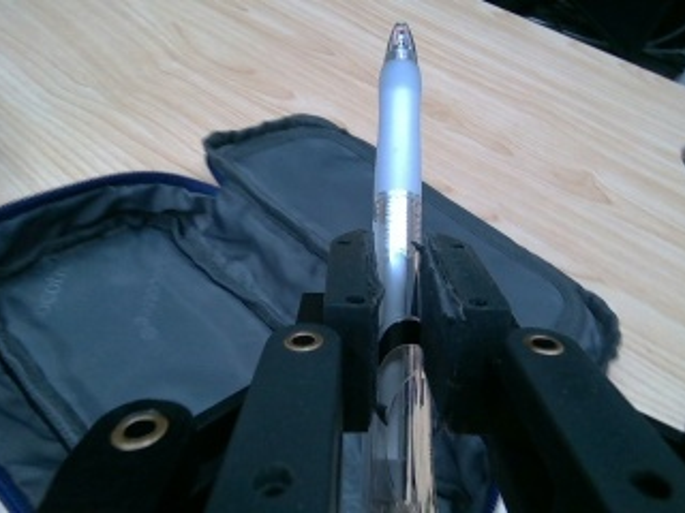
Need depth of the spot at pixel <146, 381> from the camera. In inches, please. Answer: Estimated at 7.6 in.
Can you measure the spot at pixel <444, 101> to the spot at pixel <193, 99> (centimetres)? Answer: 17.5 cm
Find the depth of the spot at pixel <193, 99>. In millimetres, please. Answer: Approximately 321 mm.
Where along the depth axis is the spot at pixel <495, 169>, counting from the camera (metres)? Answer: Close to 0.290 m.
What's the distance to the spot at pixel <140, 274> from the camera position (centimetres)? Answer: 22.2 cm from the camera.
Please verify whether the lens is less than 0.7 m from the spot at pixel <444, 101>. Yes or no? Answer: Yes
